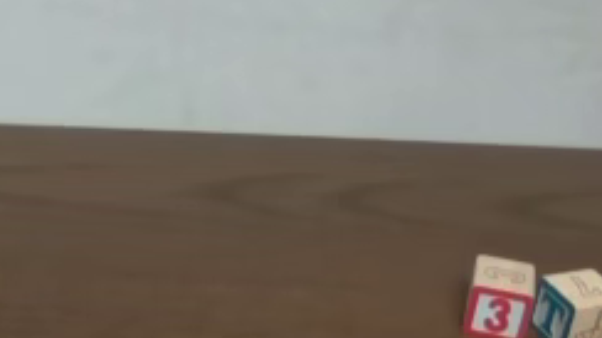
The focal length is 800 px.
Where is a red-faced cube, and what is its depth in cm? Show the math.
Position in the image: (504, 277)
Edges: (469, 294), (532, 305)
Size in pixels = √((532 - 469)² + (305 - 294)²) = 64 px
Physical size ≈ 3.0 cm
Depth = focal length · physical size / size in pixels = 800 · 3.0 / 64 = 37.5 cm
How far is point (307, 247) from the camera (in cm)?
47.7
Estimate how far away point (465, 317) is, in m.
0.408
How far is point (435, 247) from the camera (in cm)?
48.0
